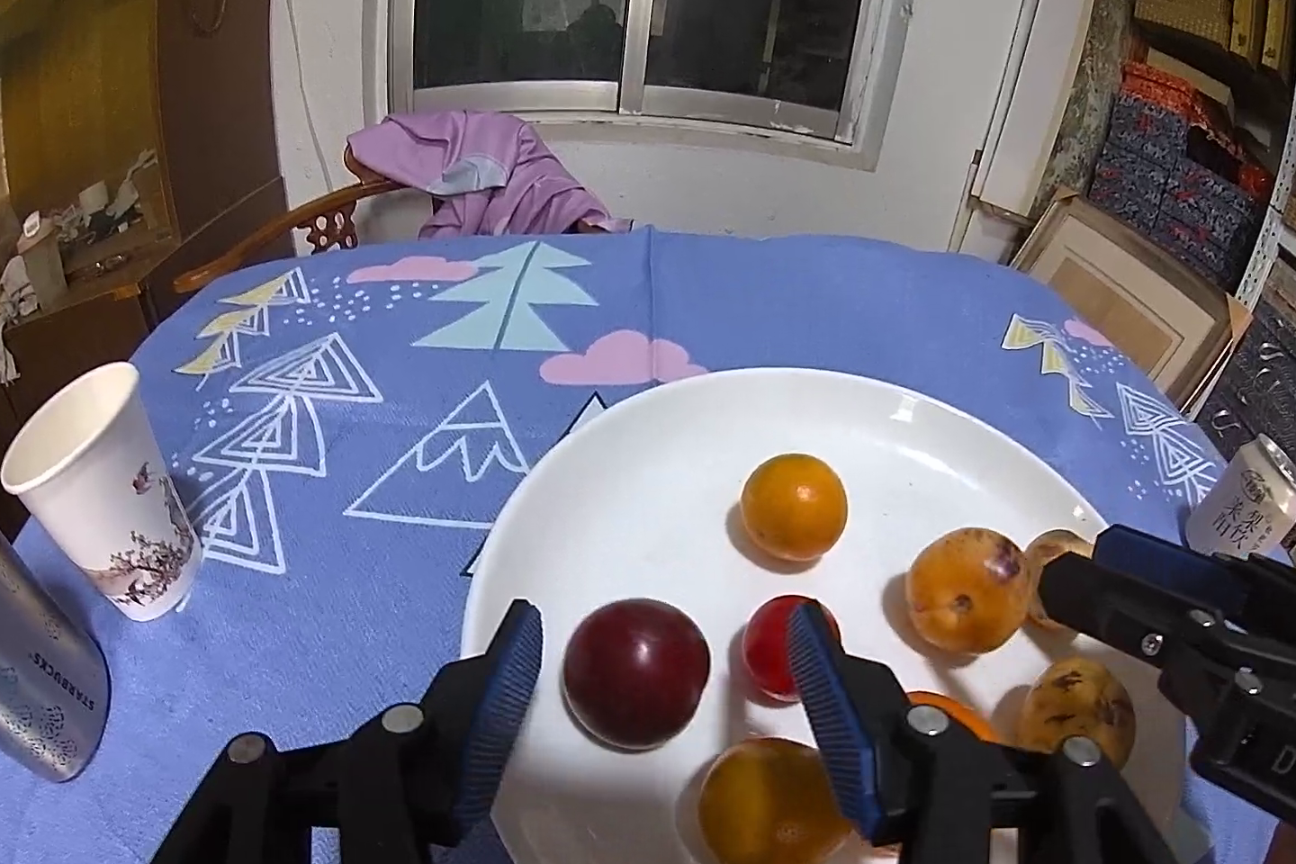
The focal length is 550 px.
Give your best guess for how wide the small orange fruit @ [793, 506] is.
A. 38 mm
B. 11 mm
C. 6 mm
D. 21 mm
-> A
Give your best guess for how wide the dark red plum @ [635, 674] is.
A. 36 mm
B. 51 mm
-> A
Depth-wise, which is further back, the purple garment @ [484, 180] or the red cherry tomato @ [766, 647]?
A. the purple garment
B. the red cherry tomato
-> A
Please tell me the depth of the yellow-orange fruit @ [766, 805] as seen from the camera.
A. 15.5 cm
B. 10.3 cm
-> B
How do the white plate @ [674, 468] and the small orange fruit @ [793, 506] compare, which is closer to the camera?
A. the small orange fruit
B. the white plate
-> A
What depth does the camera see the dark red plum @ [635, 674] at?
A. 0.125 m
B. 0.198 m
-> A
